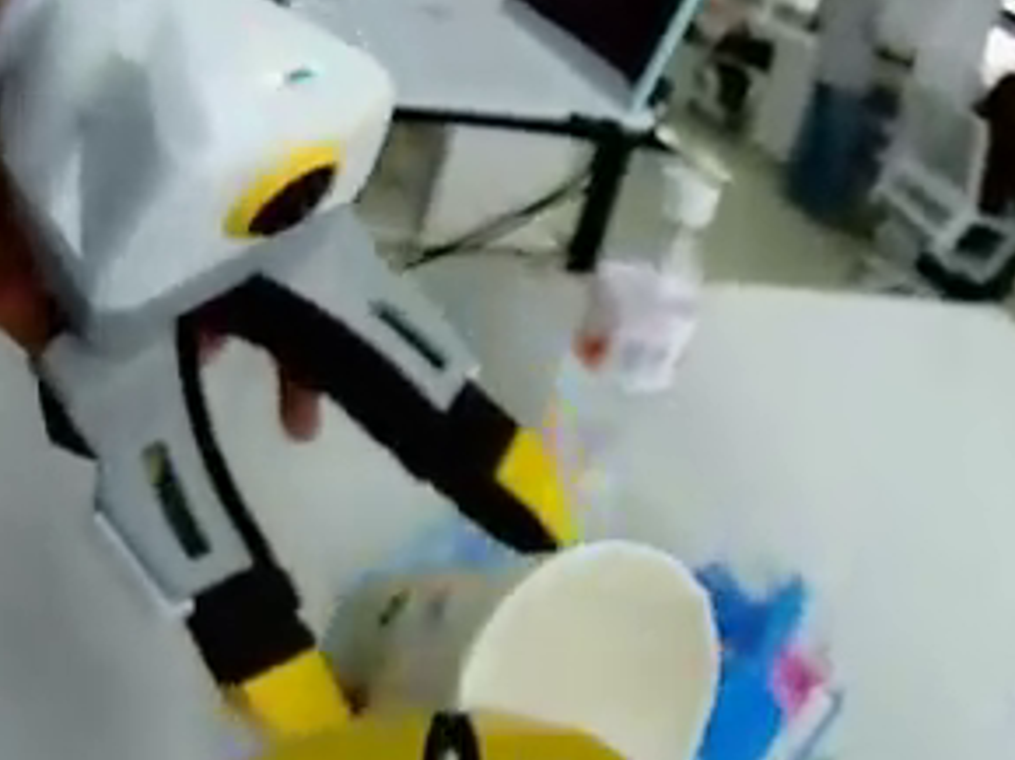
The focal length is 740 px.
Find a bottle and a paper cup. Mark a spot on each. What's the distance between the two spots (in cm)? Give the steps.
Bottle: pixel (638, 320), depth ≈ 36.3 cm
Paper cup: pixel (586, 635), depth ≈ 13.6 cm
Offset in the image plane ≈ 10.8 cm
Depth offset = 36.3 - 13.6 = 22.7 cm
Straight-line distance = √(offset in the image plane² + depth offset²) = √(10.8² + 22.7²) = 25.1 cm
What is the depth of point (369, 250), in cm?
20.0
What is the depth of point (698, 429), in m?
0.476
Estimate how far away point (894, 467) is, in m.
0.485
